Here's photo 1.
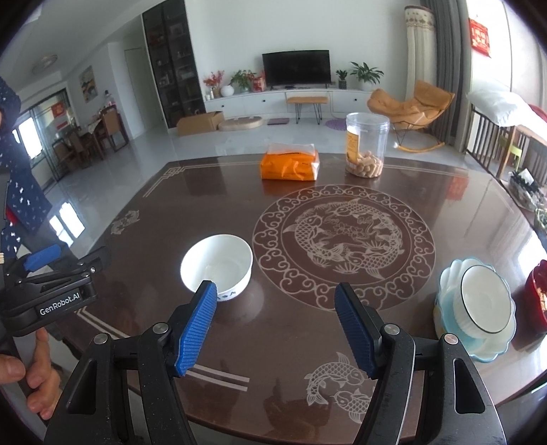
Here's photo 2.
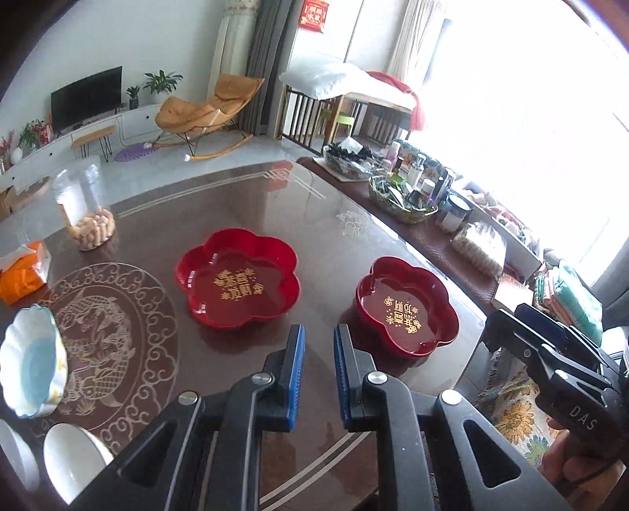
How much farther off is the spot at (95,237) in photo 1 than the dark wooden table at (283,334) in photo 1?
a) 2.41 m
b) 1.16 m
b
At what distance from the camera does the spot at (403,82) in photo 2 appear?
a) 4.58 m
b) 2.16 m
b
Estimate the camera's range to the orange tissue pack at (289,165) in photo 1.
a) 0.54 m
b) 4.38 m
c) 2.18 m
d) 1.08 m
a
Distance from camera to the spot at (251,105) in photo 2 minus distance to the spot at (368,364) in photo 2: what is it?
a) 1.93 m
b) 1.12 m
a
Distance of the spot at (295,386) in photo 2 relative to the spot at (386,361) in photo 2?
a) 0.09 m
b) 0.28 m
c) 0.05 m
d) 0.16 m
b
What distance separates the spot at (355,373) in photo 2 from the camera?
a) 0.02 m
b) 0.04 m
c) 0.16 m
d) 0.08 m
d
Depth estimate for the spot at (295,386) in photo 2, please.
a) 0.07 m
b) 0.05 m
a
